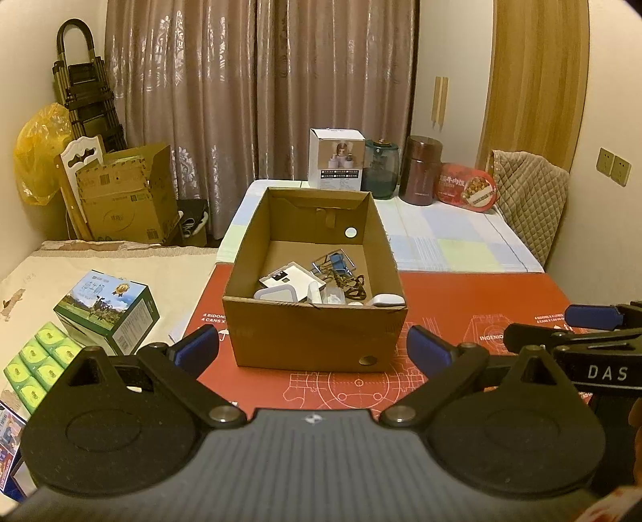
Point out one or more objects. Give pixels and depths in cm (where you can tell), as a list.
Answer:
- white mouse [387, 299]: 32.7 cm
- grey-rimmed square gadget [277, 294]
- open cardboard box [313, 337]: 35.1 cm
- white card [287, 277]
- red printed mat [482, 305]: 51.1 cm

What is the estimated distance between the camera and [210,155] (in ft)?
5.67

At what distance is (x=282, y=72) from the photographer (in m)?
1.42

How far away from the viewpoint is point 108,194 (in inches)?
41.69

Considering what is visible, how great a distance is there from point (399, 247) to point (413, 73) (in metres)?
1.29

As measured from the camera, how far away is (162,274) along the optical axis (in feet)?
3.23

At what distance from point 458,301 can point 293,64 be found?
147.6 centimetres

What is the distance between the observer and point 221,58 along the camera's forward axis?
1.37m

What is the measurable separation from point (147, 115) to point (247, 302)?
1794 mm

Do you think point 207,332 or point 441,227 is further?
point 441,227

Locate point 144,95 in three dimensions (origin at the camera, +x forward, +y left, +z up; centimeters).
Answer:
(145.8, 105.1, 99.2)

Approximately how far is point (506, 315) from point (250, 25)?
1.72 meters

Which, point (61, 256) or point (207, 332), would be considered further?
point (61, 256)

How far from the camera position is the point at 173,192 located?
1.34m

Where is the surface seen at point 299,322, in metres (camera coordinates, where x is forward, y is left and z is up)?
(0.338, 0.015, -0.078)

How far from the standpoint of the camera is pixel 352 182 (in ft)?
2.75

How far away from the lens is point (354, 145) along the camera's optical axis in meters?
0.77

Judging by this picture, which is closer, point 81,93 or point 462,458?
point 462,458
